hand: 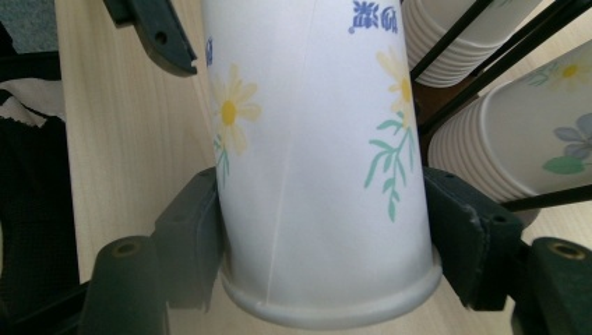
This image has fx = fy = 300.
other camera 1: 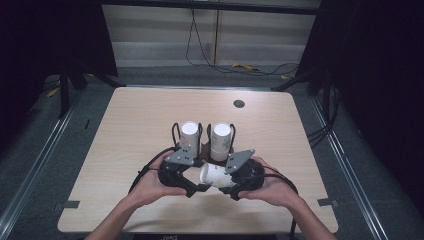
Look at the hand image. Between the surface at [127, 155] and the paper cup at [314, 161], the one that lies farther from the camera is the surface at [127, 155].
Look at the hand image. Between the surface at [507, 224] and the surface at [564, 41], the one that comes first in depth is the surface at [507, 224].
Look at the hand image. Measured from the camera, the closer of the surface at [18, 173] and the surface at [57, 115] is the surface at [18, 173].
